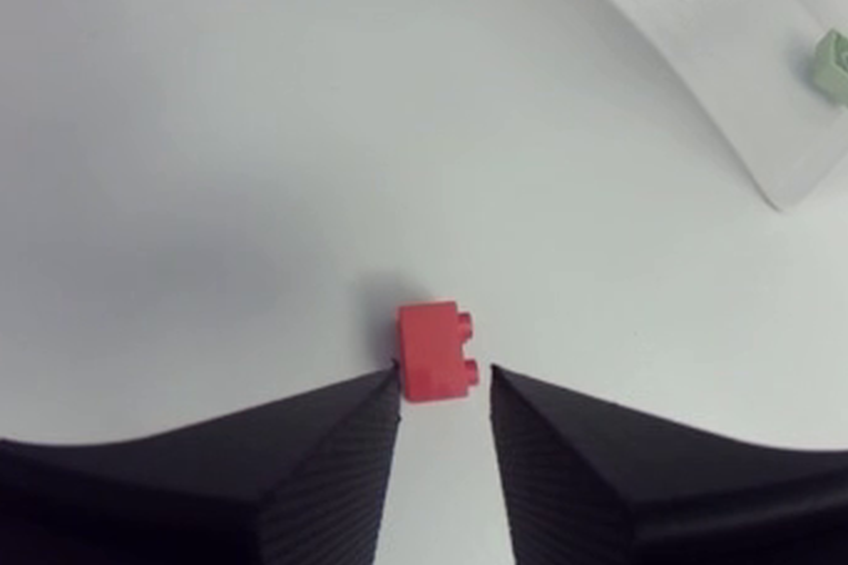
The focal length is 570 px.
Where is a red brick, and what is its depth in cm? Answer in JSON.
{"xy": [438, 347], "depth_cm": 17.6}
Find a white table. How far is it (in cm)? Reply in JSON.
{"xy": [180, 140], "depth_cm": 22.4}
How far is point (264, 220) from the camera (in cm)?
21.7
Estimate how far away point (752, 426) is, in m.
0.209
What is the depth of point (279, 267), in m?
0.213
